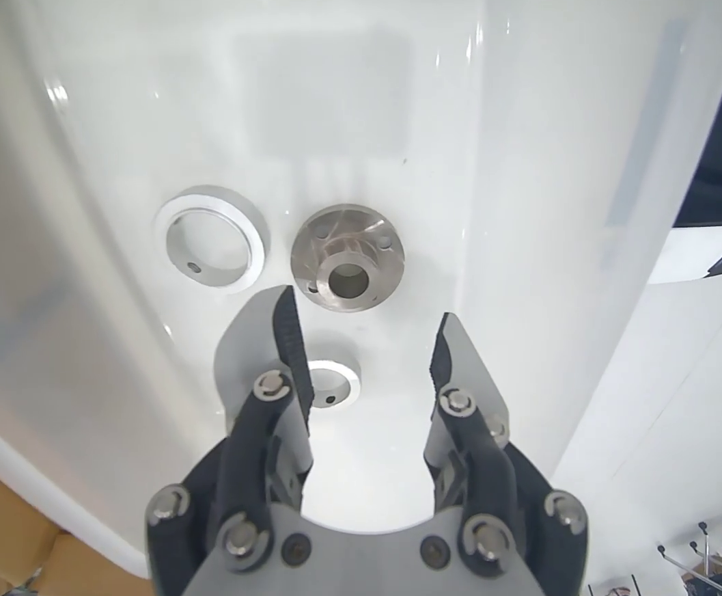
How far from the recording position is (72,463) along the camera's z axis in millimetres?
123

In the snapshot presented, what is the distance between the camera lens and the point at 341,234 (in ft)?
0.496

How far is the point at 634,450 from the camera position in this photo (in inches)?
62.66

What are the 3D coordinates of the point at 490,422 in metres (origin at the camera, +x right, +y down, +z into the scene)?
(0.035, 0.034, 0.086)

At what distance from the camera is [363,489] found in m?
0.295

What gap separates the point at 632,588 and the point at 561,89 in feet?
17.709

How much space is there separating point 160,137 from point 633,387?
1754mm

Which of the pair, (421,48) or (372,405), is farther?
(372,405)

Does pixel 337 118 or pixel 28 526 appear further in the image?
pixel 28 526

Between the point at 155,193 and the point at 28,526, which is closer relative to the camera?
the point at 155,193

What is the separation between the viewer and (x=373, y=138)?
0.461ft

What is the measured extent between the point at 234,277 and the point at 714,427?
2.455m

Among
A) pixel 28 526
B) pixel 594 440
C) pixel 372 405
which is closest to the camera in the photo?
pixel 372 405

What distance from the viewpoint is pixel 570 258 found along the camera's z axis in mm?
174

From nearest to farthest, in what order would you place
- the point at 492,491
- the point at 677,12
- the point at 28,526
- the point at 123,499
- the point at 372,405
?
the point at 492,491, the point at 677,12, the point at 123,499, the point at 372,405, the point at 28,526

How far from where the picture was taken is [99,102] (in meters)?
0.128

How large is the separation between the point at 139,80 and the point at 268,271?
9.1 cm

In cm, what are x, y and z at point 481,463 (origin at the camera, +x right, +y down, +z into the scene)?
(2.8, 3.8, 7.2)

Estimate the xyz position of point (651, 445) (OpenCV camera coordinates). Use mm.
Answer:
(1542, 774, 1574)

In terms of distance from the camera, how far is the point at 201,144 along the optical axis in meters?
0.139

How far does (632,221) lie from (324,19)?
0.561ft

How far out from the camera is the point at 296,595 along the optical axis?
0.049m

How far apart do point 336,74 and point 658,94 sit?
0.449 ft
